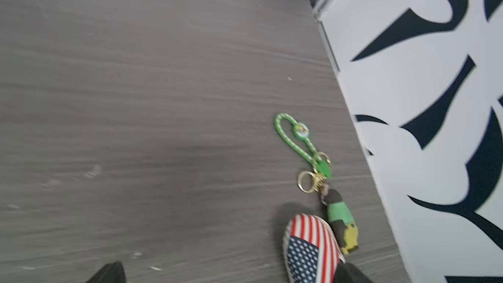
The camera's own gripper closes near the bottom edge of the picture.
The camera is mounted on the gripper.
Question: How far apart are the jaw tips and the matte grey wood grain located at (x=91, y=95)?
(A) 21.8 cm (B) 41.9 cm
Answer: (A) 21.8 cm

